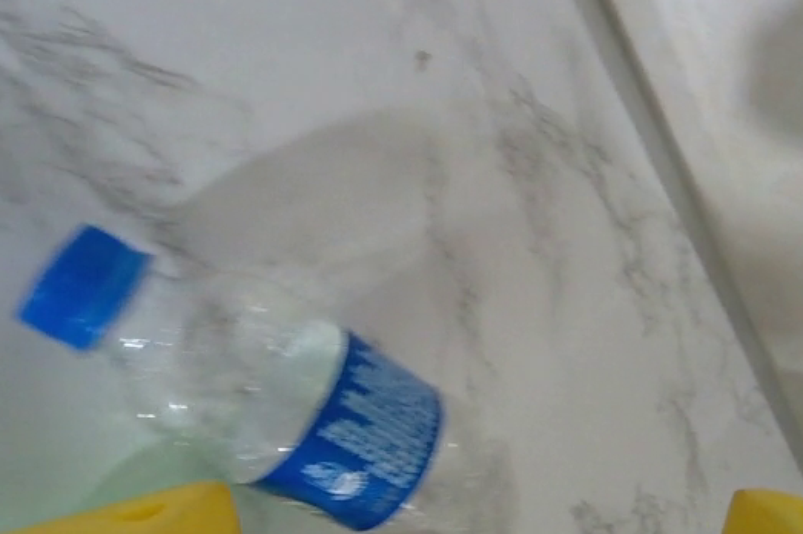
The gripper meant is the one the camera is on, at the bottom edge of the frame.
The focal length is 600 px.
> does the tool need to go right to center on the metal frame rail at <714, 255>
Yes.
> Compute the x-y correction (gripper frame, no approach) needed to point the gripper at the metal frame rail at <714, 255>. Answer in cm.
Right: 15.0 centimetres, down: 7.8 centimetres.
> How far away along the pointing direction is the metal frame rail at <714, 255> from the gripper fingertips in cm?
Approximately 29.7 centimetres.
